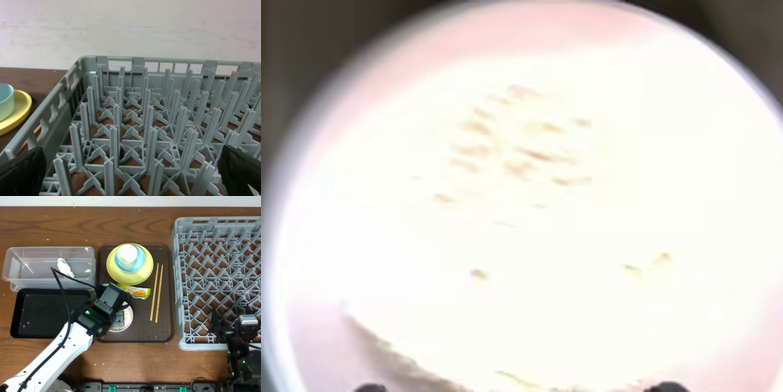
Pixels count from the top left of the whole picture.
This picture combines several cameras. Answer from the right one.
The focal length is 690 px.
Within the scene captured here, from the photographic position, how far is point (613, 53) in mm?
184

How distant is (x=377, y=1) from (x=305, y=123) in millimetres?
38

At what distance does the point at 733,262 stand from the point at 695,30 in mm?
66

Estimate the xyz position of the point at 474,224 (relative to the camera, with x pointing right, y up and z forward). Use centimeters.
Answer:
(-1.3, -0.8, 19.0)

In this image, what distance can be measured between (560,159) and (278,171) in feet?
0.253

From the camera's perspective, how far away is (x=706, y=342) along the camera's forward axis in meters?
0.197

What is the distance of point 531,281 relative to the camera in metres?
0.193

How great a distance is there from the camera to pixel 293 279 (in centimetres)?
18.7

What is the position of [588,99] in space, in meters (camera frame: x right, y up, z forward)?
(0.018, 0.027, 0.189)

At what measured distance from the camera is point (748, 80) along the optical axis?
7.13 inches

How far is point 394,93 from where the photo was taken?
0.185 metres

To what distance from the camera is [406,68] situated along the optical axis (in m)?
0.184

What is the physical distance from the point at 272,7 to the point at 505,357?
0.377ft

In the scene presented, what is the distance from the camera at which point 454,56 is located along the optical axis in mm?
185

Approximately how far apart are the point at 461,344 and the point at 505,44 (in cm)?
8.4

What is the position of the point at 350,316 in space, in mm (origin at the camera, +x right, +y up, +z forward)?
(-48, -34, 190)

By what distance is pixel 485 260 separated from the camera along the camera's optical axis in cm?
19.2
